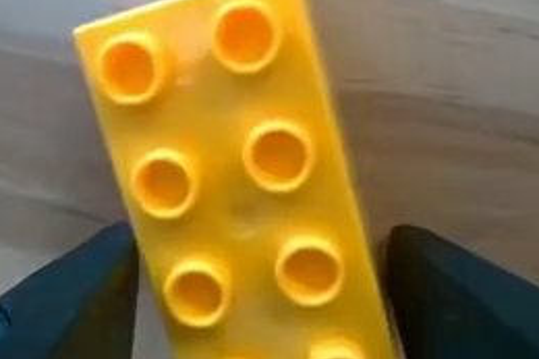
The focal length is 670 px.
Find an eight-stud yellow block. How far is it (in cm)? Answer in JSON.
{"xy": [204, 61], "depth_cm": 8.8}
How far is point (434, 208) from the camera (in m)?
0.11
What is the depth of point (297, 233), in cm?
9.0
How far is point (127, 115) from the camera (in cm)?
9.1
